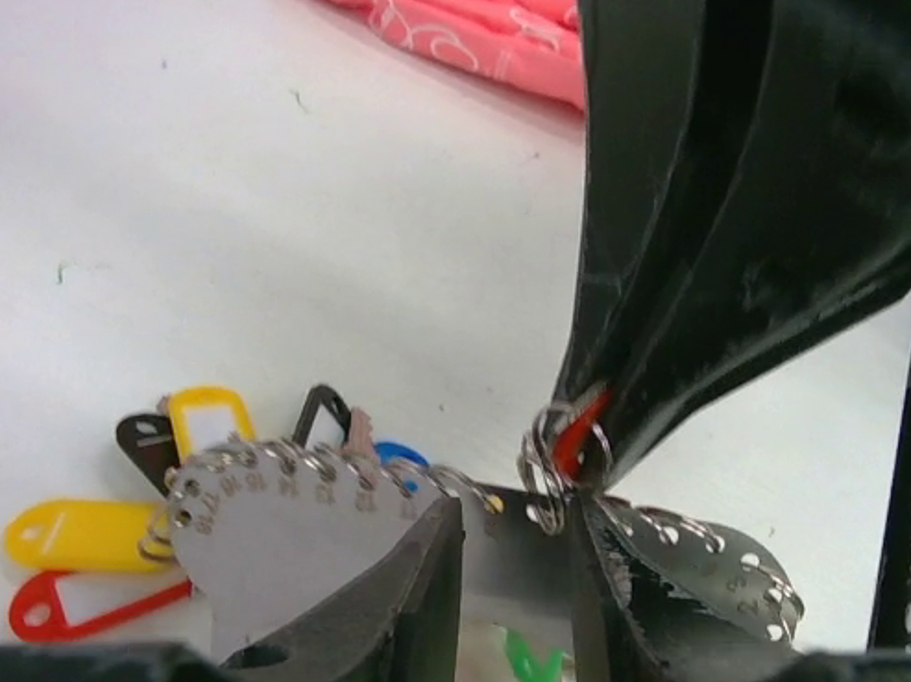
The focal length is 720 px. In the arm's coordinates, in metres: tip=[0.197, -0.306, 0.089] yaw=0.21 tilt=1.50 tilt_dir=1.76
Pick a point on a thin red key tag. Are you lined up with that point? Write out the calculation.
Thin red key tag: at (60, 605)
Going straight down, the gripper lands at: (513, 511)
Offset right in the picture ≈ -0.104 m
Offset up in the picture ≈ -0.001 m
Picture right, in the arm's axes = (cos(yaw), sin(yaw)) = (cos(0.21), sin(0.21)) = (0.978, 0.208)
Picture up, in the arm's axes = (-sin(yaw), cos(yaw)) = (-0.208, 0.978)
Move = offset right × picture right + offset up × picture up = -0.104 × (0.978, 0.208) + (-0.001) × (-0.208, 0.978) = (-0.102, -0.023) m
New position = tip + move = (0.197, -0.306) + (-0.102, -0.023) = (0.095, -0.329) m
Length of the move = √((-0.102)² + (-0.023)²) = 0.105 m
Lined up (within 0.02 m)? 0.105 ≥ 0.02, so no
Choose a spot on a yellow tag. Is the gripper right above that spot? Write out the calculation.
Yellow tag: at (60, 535)
Going straight down, the gripper lands at: (513, 511)
Offset right in the picture ≈ -0.107 m
Offset up in the picture ≈ 0.015 m (measured in the arm's xy plane; from this camera angle, the point appears below the landing spot)
Picture right, in the arm's axes = (cos(yaw), sin(yaw)) = (cos(0.21), sin(0.21)) = (0.978, 0.208)
Picture up, in the arm's axes = (-sin(yaw), cos(yaw)) = (-0.208, 0.978)
Move = offset right × picture right + offset up × picture up = -0.107 × (0.978, 0.208) + 0.015 × (-0.208, 0.978) = (-0.108, -0.008) m
New position = tip + move = (0.197, -0.306) + (-0.108, -0.008) = (0.089, -0.314) m
Length of the move = √((-0.108)² + (-0.008)²) = 0.108 m
Lined up (within 0.02 m)? 0.108 ≥ 0.02, so no
